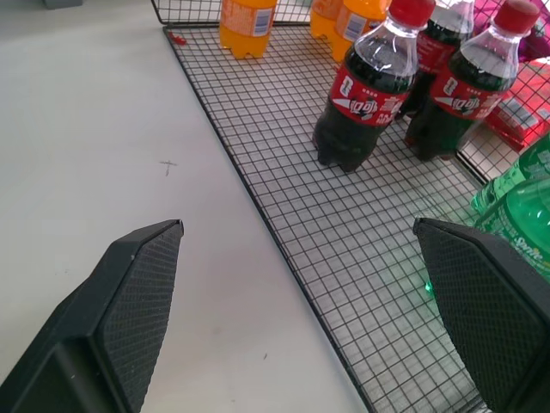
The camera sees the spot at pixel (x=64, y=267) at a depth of 8.6 inches.
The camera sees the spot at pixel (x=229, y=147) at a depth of 12.5 inches.
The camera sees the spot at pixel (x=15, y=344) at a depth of 7.4 inches.
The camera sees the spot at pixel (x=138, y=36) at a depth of 15.4 inches.
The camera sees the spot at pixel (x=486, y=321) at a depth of 2.7 inches.
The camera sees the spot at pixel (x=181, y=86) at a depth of 14.0 inches.
